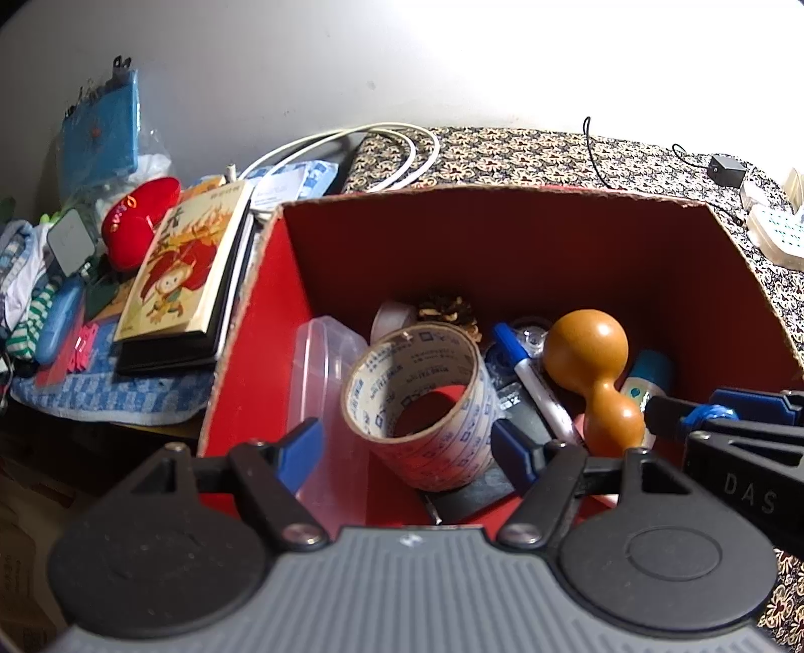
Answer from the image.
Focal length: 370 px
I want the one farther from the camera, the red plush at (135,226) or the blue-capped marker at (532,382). red plush
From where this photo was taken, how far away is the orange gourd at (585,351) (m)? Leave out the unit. 0.21
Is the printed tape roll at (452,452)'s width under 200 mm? Yep.
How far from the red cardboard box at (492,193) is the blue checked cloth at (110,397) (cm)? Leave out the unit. 42
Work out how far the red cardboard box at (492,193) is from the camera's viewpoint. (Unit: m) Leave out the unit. 0.20
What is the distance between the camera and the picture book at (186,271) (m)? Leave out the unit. 0.33
